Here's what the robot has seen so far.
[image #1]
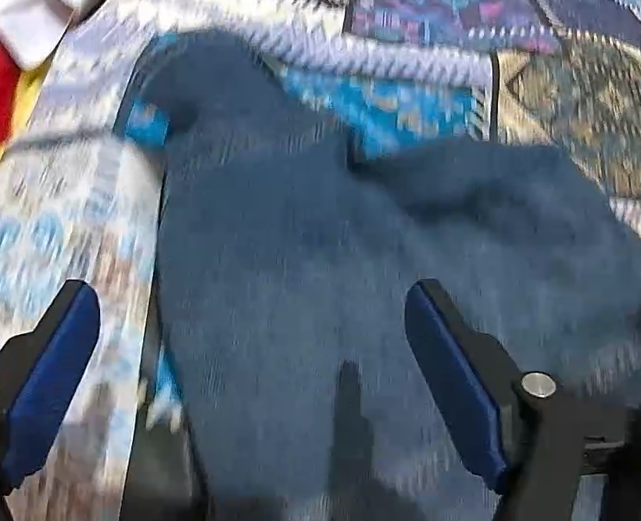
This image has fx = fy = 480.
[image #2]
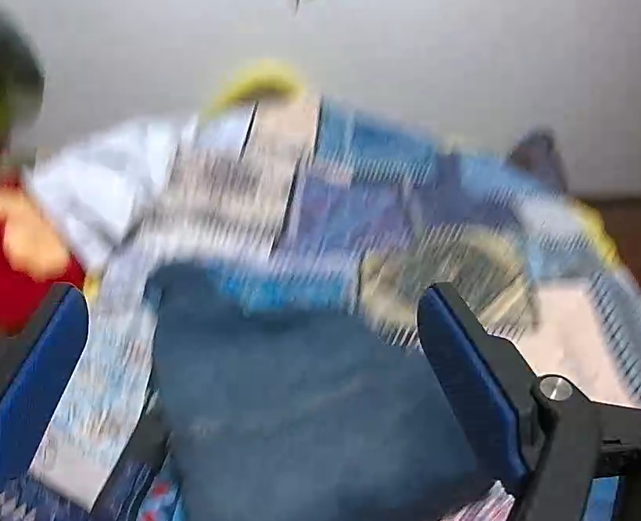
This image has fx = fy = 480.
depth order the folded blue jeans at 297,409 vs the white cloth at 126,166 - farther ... the white cloth
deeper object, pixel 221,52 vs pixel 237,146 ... pixel 221,52
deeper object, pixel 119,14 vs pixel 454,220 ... pixel 119,14
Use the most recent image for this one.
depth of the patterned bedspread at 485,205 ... 83 cm
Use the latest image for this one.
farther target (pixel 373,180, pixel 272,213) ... pixel 373,180
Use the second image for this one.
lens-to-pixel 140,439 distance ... 38 cm
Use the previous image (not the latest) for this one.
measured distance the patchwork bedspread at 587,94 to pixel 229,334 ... 36 cm
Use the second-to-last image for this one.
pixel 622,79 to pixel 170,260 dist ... 41 cm
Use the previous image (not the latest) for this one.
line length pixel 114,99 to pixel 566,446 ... 27 cm
